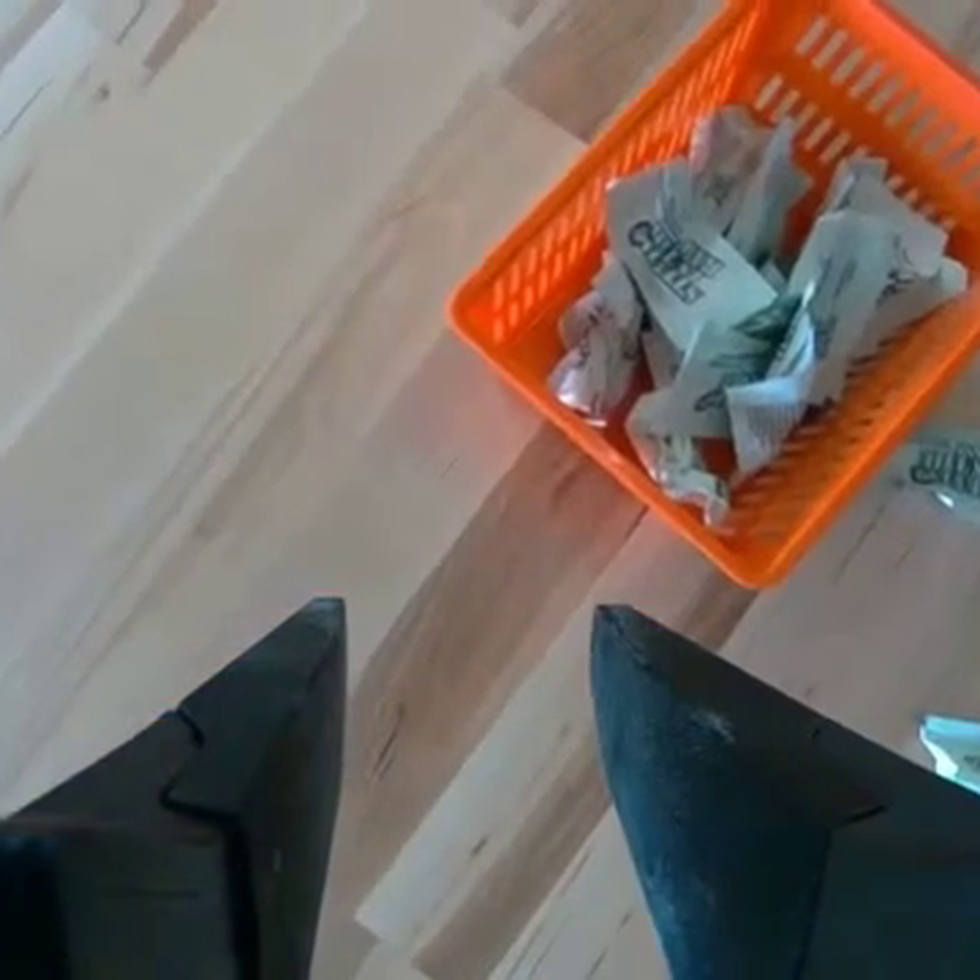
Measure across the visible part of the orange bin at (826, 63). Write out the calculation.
Actual size ≈ 15.2 cm
Edges: (596, 461), (948, 60)
Apparent size = √((948 − 596)² + (461 − 60)²) = 534 px
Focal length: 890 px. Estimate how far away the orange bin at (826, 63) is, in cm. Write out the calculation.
Depth = focal length × actual size / apparent size = 890 × 15.2 / 534 = 25.3 cm
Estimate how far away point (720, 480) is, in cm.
26.9
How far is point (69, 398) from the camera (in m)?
0.292
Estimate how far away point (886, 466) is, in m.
0.285
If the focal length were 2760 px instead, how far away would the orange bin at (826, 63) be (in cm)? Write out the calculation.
Depth = focal length × actual size / apparent size = 2760 × 15.2 / 534 = 78.6 cm
